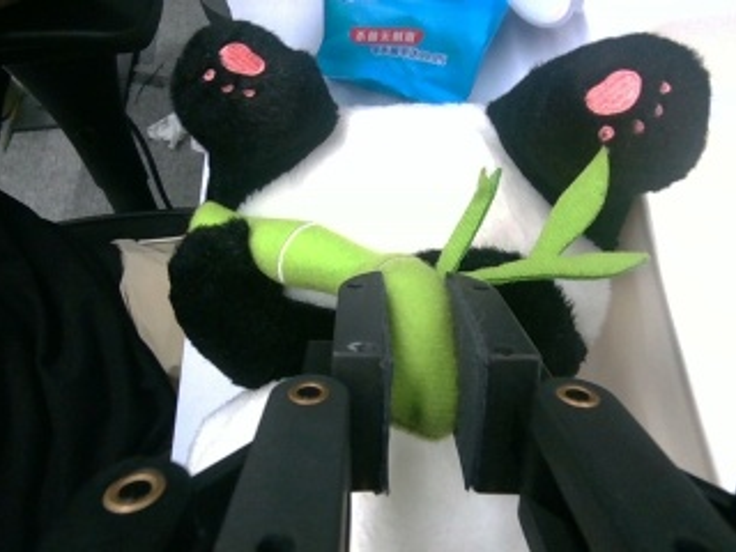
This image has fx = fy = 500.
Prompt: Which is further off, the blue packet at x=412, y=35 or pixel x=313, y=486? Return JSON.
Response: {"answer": "blue packet at x=412, y=35"}

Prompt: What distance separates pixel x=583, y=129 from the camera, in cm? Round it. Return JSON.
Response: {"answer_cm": 15}

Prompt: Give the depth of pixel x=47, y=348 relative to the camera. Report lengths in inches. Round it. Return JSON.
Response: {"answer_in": 14}

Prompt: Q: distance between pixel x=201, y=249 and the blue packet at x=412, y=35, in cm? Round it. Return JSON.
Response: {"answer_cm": 25}

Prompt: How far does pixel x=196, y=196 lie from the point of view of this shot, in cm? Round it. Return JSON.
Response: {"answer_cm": 116}

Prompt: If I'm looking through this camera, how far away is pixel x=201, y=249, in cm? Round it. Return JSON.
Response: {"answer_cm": 13}

